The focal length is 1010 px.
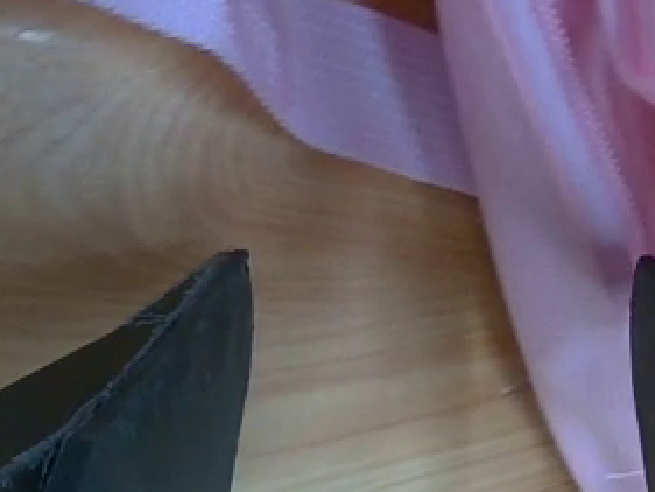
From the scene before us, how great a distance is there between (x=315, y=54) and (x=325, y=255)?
0.034 meters

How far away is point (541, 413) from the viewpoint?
20.7cm

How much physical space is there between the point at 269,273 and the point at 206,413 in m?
0.046

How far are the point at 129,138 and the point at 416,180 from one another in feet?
0.175

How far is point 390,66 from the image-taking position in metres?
0.170

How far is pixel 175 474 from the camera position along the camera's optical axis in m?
0.111

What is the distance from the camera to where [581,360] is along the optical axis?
6.78 inches

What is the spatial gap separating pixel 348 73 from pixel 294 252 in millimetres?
31

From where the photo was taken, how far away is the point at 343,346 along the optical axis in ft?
0.578

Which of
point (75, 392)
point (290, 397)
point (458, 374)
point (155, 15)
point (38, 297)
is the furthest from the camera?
point (458, 374)

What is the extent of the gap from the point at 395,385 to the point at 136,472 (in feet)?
0.300

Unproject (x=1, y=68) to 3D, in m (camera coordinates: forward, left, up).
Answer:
(0.137, 0.043, 0.024)

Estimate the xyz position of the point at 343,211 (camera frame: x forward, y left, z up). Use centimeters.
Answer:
(17.2, -0.3, 0.6)

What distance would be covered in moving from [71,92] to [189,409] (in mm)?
52

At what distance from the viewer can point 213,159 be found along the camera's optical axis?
15.7 centimetres

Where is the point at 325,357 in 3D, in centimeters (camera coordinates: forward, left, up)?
(17.5, 0.0, -1.9)

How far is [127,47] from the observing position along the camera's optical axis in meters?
0.147

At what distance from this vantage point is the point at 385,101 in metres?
0.171

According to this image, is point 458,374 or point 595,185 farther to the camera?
point 458,374

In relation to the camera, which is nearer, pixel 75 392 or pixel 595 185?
pixel 75 392

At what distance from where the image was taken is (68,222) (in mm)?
146

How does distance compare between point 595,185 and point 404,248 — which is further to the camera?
point 404,248

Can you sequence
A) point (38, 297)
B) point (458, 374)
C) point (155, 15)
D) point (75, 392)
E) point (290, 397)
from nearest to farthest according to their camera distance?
point (75, 392)
point (155, 15)
point (38, 297)
point (290, 397)
point (458, 374)
